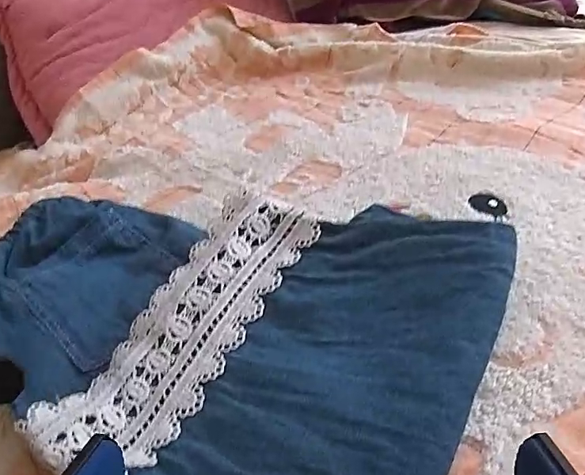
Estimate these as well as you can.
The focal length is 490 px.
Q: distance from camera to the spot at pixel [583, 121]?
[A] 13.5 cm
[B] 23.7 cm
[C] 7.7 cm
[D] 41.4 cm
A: D
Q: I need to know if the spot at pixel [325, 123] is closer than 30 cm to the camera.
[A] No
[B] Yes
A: A
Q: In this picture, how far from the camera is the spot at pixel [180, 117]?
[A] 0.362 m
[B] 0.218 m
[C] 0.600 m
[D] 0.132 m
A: C
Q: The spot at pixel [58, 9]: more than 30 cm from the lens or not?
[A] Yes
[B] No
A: A
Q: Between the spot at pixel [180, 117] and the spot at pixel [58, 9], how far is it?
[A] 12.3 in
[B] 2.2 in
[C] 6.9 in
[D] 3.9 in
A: A
